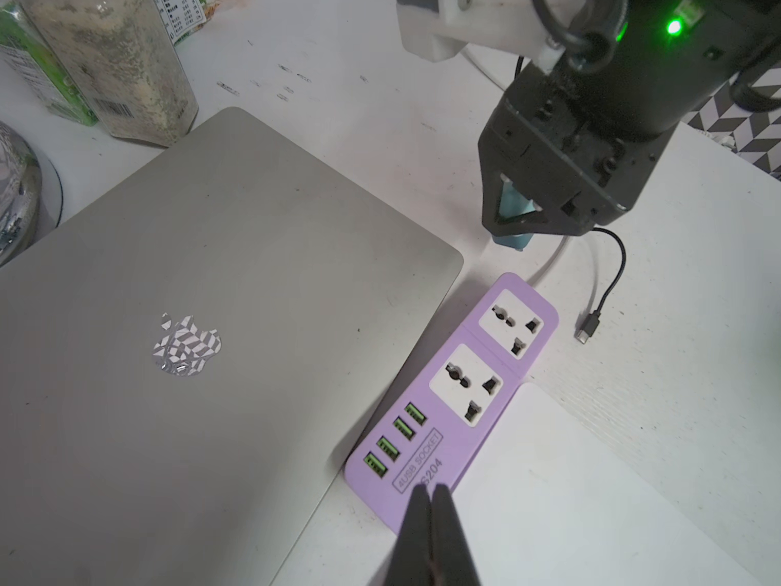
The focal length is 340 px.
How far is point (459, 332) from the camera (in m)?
0.20
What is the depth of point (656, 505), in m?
0.21
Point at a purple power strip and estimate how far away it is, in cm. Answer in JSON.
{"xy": [424, 441], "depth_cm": 17.8}
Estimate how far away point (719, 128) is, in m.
0.42
